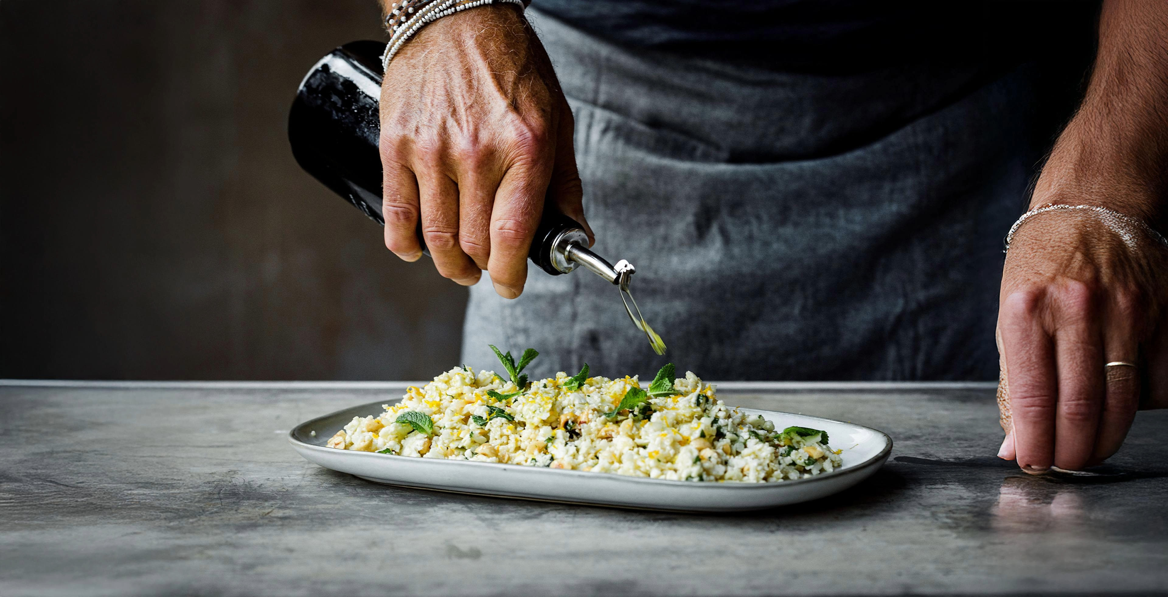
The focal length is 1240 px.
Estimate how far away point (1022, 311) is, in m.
0.731
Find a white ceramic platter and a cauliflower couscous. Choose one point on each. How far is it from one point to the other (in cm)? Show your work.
White ceramic platter: at (597, 485), depth ~ 66.4 cm
Cauliflower couscous: at (588, 427), depth ~ 70.5 cm
Gap in the image plane ~ 2.8 cm
Depth gap = 70.5 - 66.4 = 4.1 cm
Straight-line distance = sqrt(gap in the image plane**2 + depth gap**2) = sqrt(2.8**2 + 4.1**2) = 5.0 cm
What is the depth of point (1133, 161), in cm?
81.2
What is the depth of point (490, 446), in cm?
71.4
